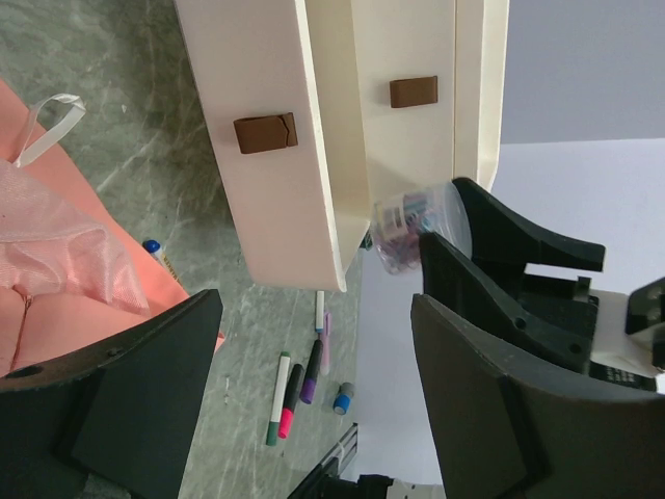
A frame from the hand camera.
Q1. i need the depth for the purple highlighter at pixel (x=309, y=387)
Tell me briefly.
A1. Approximately 64.8 cm.

Q2. Please identify which of the point at (x=149, y=121) and the pink highlighter at pixel (x=288, y=411) is nearest the camera. Tell me briefly.
A2. The point at (x=149, y=121), by the look of it.

Q3. the point at (x=105, y=58) or the point at (x=233, y=372) nearer to camera
Tell me briefly.
A3. The point at (x=105, y=58), it seems.

Q4. How far away from the viewer does the point at (x=605, y=49) sit? Answer in a sentence.
A4. The point at (x=605, y=49) sits about 63.5 cm away.

Q5. Tell me if the point at (x=458, y=394) is farther away than the point at (x=68, y=70). (yes/no)
A5. no

